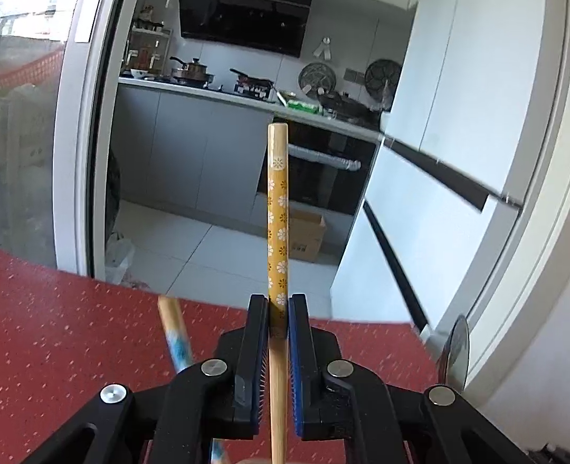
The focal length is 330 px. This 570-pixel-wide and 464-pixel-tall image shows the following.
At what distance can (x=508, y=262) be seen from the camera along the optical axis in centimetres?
47.1

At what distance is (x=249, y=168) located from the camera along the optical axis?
1785 millimetres

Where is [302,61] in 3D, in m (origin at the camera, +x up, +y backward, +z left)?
(1.135, -1.967, -0.119)

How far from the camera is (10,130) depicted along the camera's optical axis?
0.407m

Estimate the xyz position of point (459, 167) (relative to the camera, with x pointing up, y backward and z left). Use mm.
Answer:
(130, -596, -362)

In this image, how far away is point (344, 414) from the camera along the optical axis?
0.070 meters

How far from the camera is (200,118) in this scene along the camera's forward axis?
5.496 feet

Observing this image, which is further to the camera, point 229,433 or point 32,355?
point 32,355

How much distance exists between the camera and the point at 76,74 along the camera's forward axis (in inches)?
12.68

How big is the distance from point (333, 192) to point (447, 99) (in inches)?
45.24

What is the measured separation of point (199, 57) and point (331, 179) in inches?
49.09

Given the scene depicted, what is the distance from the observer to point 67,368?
27.1 cm

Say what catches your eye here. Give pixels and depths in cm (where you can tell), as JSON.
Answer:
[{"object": "yellow flowered chopstick", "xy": [277, 218], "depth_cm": 12.1}, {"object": "blue patterned chopstick", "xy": [177, 343]}]

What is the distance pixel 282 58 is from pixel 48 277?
2027 mm

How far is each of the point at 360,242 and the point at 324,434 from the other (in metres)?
1.190

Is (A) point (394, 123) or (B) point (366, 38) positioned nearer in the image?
(A) point (394, 123)

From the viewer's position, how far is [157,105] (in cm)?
165.2

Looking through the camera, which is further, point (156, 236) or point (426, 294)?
point (156, 236)
